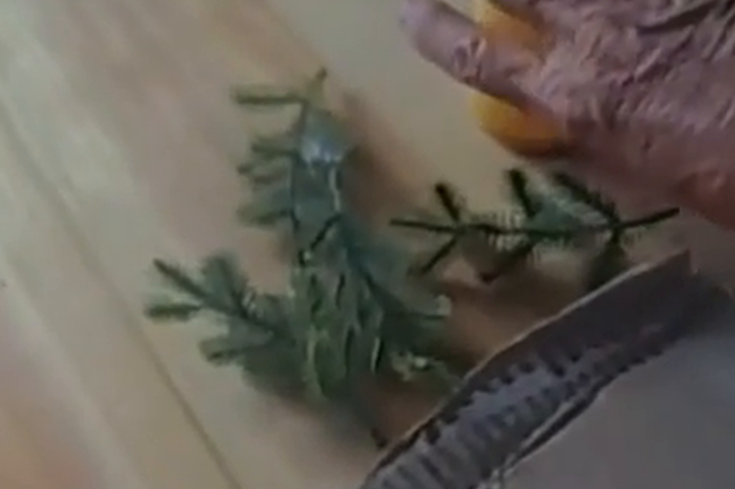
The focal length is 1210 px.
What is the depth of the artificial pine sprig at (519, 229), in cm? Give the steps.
Edge pixels: (393, 218), (640, 230)
Physical size ≈ 8.5 cm
Size in pixels = √((640 − 393)² + (230 − 218)²) = 247 px
Depth = focal length × physical size / size in pixels = 1210 × 8.5 / 247 = 41.6 cm
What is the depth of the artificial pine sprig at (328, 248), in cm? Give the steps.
Edge pixels: (236, 90), (383, 446)
Physical size ≈ 13.2 cm
Size in pixels = √((383 − 236)² + (446 − 90)²) = 385 px
Depth = focal length × physical size / size in pixels = 1210 × 13.2 / 385 = 41.5 cm
